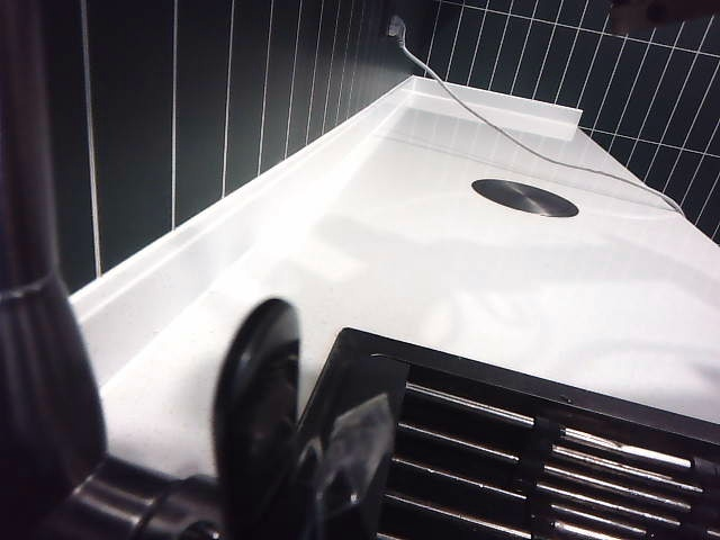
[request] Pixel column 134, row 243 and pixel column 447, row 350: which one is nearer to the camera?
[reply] Pixel column 134, row 243
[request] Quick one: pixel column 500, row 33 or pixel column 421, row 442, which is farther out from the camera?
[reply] Pixel column 500, row 33
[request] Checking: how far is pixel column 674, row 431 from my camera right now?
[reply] 330 mm
